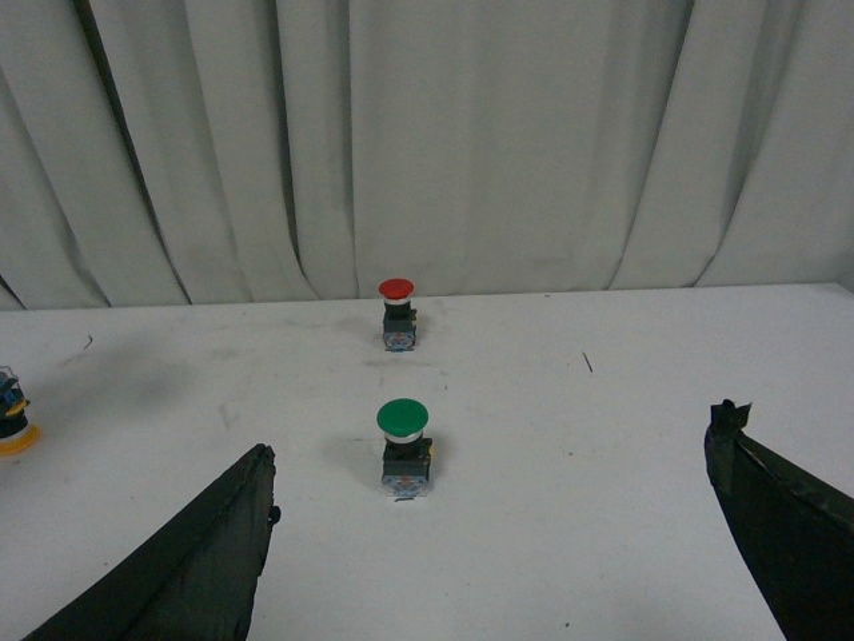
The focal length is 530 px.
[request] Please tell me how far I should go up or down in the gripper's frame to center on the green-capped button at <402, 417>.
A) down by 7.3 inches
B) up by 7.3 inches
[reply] A
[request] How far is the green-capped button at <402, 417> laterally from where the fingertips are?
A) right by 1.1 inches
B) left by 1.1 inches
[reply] B
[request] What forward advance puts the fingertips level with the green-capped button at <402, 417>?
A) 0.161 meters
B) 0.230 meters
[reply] B
